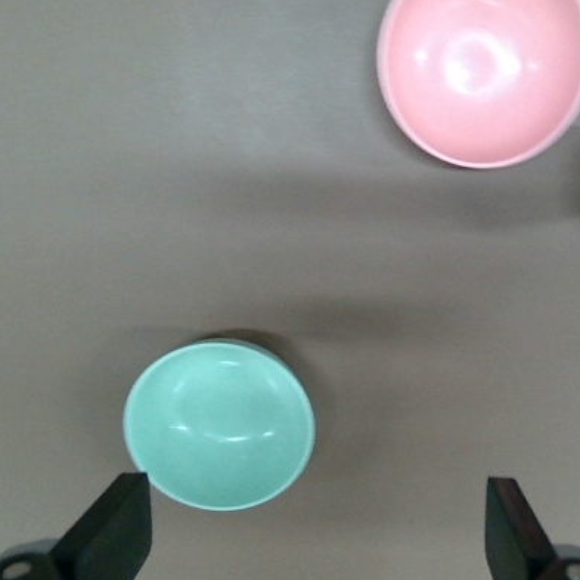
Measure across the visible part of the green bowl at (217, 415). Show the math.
Actual size ≈ 13.7 cm
Edge pixels: (124, 425), (313, 425)
Size in the image = 313 - 124 = 189 px
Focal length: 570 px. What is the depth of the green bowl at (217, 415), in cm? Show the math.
Depth = focal length × actual size / size in the image = 570 × 13.7 / 189 = 41.3 cm
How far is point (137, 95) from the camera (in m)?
0.402
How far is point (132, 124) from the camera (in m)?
0.407
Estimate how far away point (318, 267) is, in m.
0.439
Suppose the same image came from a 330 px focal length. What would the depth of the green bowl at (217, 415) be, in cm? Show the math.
Depth = focal length × actual size / size in the image = 330 × 13.7 / 189 = 23.9 cm
